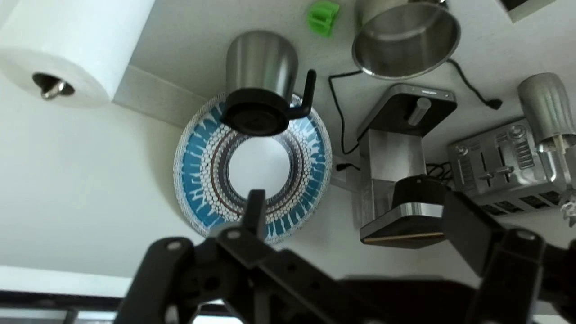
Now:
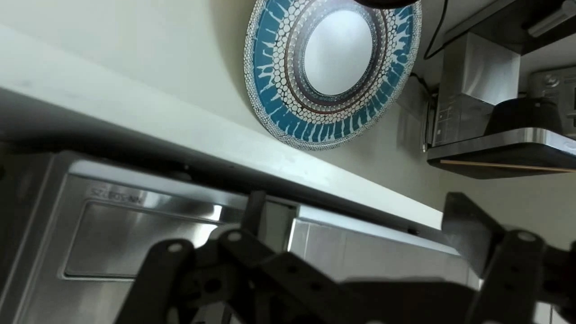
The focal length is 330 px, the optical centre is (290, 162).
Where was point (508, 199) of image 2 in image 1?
hidden
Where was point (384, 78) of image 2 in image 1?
[309, 177]
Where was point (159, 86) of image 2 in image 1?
[107, 224]
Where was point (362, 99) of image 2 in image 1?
[293, 198]
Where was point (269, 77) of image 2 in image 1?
[201, 198]
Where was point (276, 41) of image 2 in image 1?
[201, 171]
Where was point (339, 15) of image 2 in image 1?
[250, 142]
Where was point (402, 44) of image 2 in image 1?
[316, 148]
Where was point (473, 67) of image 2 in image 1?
[380, 155]
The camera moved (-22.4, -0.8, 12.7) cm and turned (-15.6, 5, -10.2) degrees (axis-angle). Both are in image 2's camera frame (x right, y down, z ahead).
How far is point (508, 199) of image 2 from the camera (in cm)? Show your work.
In image 1: hidden, so can't triangulate
Depth ≈ 108.8 cm
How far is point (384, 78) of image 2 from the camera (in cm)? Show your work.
In image 1: (309, 177)
Lens distortion: small
With the camera's turn undone = (309, 177) rotated by (15.6, -5, 10.2) degrees = (285, 87)
Shift in x = 285 - 384 = -99 px
Pixels from centre = 285 - 290 = -5 px
Depth = (focal length * move right - pixels from centre * move ahead) / shift = (330 * (-22.4) - (-5) * 12.7) / (-99) = (-7392 - (-63.5)) / (-99) = -7328.5 / (-99) = 74.0 cm
